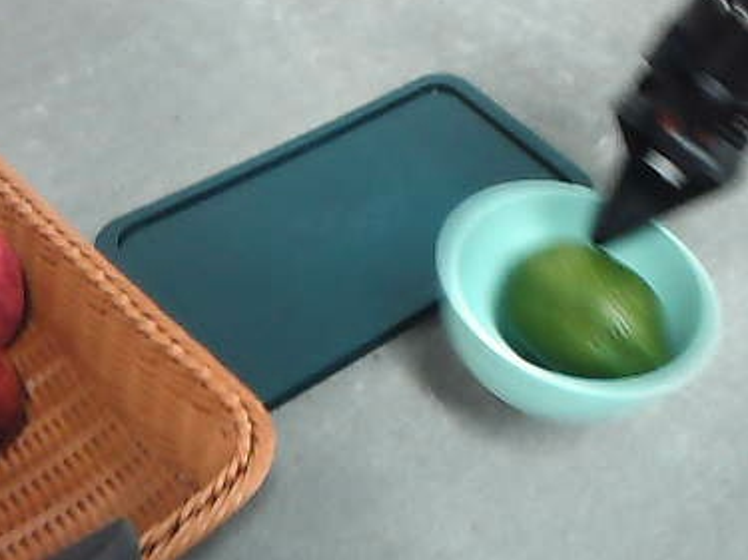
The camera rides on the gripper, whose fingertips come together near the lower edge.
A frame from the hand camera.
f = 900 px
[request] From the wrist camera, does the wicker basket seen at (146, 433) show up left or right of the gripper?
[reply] Left, as far as I can tell.
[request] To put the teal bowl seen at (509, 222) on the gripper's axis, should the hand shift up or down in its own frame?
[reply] It's down in the gripper's frame.
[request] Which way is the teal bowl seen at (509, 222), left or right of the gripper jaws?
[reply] right
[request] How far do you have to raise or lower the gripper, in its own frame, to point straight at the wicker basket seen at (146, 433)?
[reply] Shift 12.8 cm down.
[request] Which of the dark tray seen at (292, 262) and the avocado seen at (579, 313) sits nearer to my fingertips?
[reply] The avocado is nearer.
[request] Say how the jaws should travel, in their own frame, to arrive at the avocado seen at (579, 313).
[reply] The fingertips will meet the avocado seen at (579, 313) after a gripper-frame move of 4.6 cm right, 7.3 cm down and 29.3 cm forward.
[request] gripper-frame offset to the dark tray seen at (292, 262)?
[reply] Go 10.7 cm left, 7.6 cm down and 38.8 cm forward.
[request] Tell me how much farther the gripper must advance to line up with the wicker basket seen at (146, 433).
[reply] Approx. 27.9 cm.
